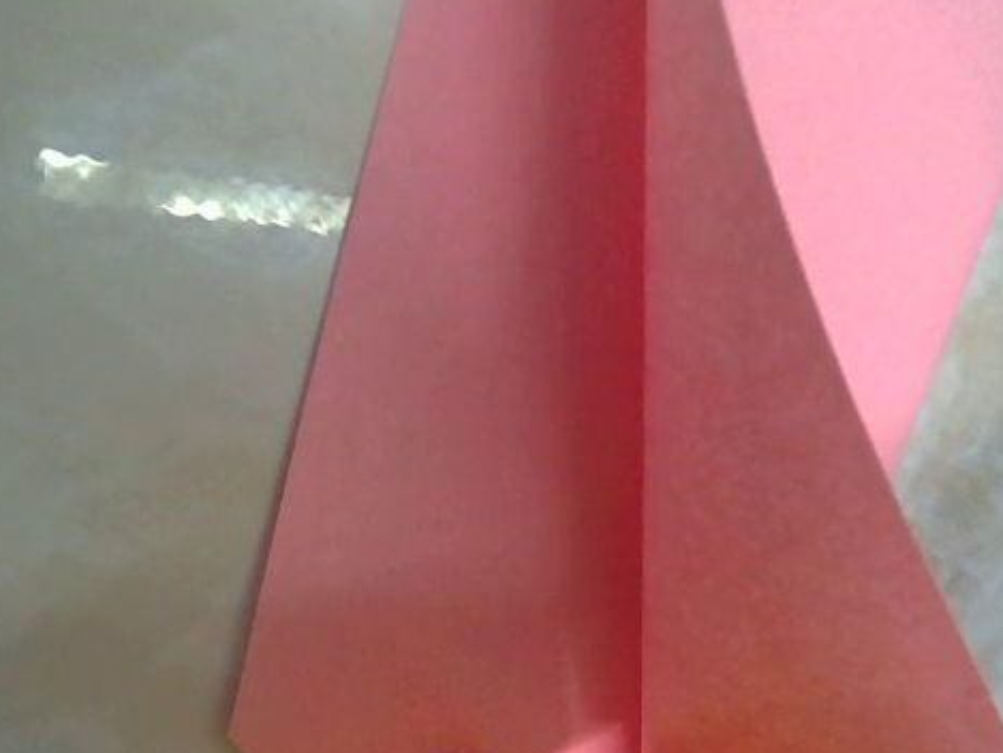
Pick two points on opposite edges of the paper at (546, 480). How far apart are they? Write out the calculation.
True size ≈ 5.1 cm
Edges: (269, 558), (856, 395)
Size in the image = √((856 − 269)² + (558 − 395)²) = 609 px
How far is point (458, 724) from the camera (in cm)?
8.5
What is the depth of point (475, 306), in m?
0.070
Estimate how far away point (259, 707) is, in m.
0.070
